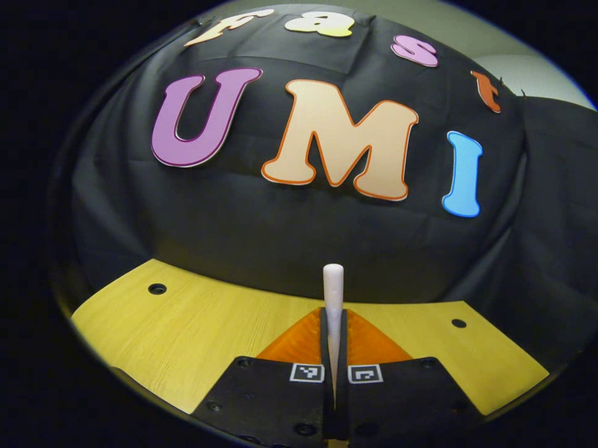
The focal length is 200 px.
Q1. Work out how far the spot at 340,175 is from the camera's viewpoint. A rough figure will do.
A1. 0.43 meters

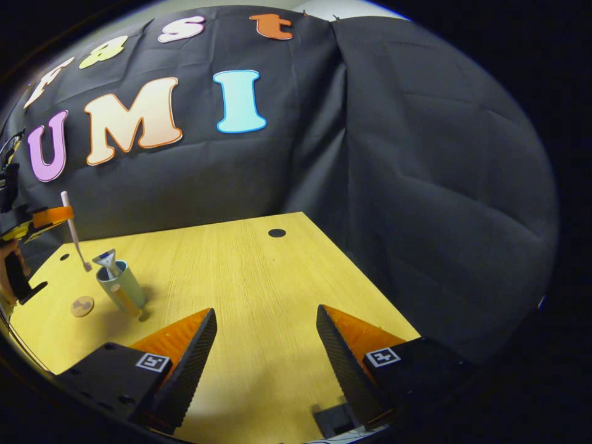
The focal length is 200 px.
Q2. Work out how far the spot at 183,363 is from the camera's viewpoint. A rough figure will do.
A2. 0.06 meters

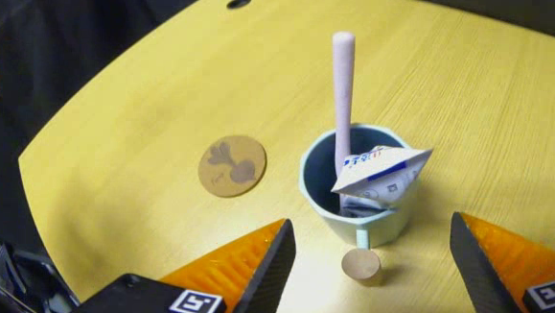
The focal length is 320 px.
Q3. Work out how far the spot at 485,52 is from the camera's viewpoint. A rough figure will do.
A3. 0.33 meters

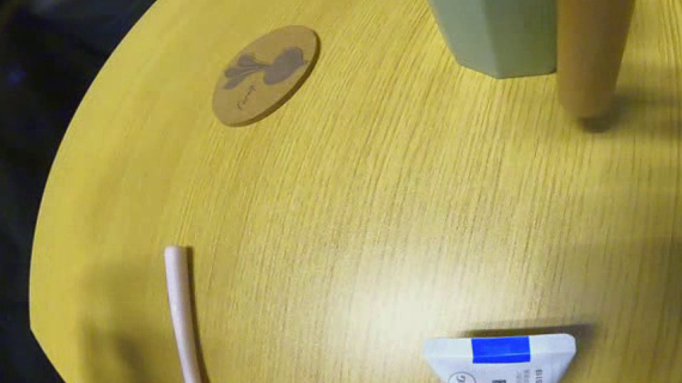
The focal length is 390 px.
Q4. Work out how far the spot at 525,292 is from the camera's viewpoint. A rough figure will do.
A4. 0.13 meters

